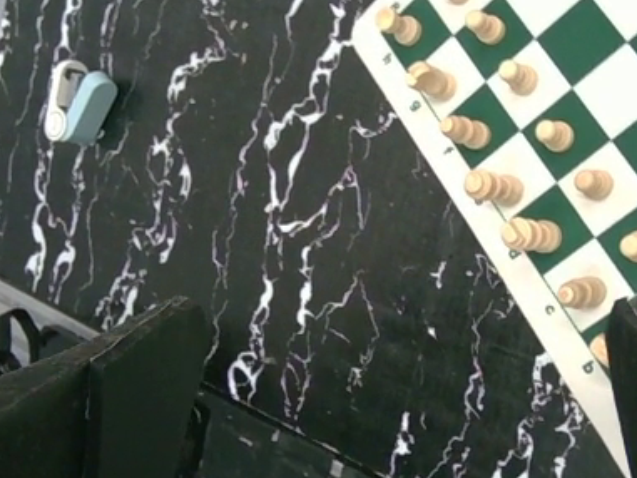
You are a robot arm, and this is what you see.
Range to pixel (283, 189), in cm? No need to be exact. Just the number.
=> 50
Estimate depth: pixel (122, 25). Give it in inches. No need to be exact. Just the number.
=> 24
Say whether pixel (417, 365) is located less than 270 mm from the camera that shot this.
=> No
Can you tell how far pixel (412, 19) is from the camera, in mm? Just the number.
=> 432
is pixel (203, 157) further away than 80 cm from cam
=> No
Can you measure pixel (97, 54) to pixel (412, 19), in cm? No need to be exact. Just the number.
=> 31
